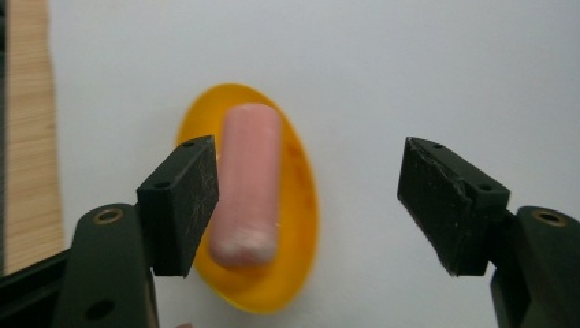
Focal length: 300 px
how far pixel <261, 148> from pixel <330, 146>
(in inches) Number only. -> 3.3
Which has the lower depth value, pixel <261, 148> or pixel <103, 96>? -> pixel <261, 148>
i need the depth for pixel <330, 146>
(in inches) Number only. -> 9.2
